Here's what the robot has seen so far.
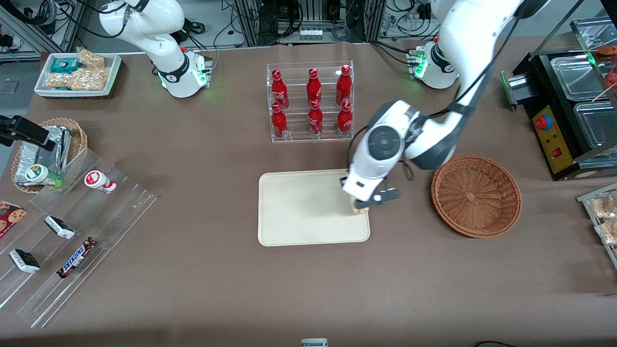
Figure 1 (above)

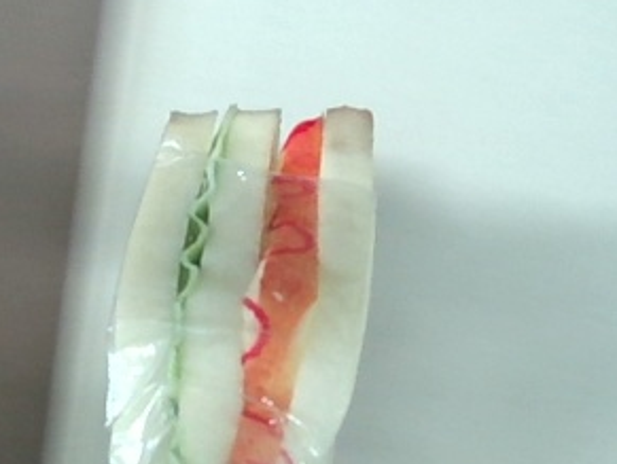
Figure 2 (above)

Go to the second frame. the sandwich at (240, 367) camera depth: 13.5 centimetres
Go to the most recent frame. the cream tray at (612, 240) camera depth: 29.2 centimetres
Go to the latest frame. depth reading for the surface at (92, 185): 28.3 centimetres
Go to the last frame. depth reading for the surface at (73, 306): 29.3 centimetres
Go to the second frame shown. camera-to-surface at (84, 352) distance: 29.5 centimetres
